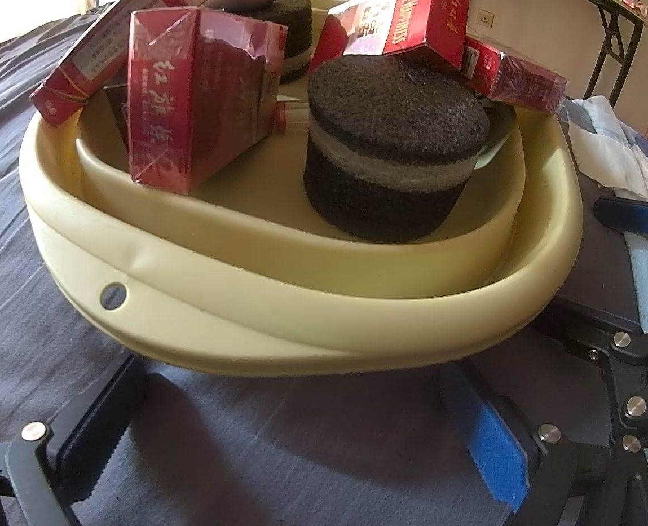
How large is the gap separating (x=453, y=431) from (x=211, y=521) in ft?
0.261

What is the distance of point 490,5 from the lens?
3.929 feet

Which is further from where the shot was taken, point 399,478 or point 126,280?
point 399,478

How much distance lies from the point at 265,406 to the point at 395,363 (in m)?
0.054

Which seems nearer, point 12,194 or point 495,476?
point 495,476

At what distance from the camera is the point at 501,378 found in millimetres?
111

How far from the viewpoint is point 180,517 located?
7.3 cm

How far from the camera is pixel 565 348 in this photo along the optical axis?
11.4 centimetres

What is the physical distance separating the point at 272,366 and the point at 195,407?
0.052m

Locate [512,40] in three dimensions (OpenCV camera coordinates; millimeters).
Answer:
(977, -1099, 1285)

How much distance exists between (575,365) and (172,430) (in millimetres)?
155

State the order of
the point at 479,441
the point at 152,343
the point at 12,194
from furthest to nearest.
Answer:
the point at 12,194
the point at 479,441
the point at 152,343

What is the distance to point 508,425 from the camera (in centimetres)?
6.8

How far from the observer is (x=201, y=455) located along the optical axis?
0.086 meters

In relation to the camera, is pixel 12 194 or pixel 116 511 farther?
pixel 12 194

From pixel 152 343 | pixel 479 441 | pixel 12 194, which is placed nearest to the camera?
pixel 152 343

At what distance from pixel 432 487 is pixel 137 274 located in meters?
0.102

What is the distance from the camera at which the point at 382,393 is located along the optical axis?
0.105 meters

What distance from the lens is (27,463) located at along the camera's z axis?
4.1 centimetres

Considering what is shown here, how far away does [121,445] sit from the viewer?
0.082m

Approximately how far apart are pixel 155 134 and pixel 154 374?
0.073 metres

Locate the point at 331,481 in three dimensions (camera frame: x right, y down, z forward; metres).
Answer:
(0.004, 0.064, 0.087)

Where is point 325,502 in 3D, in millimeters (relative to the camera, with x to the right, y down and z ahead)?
(2, 69, 83)
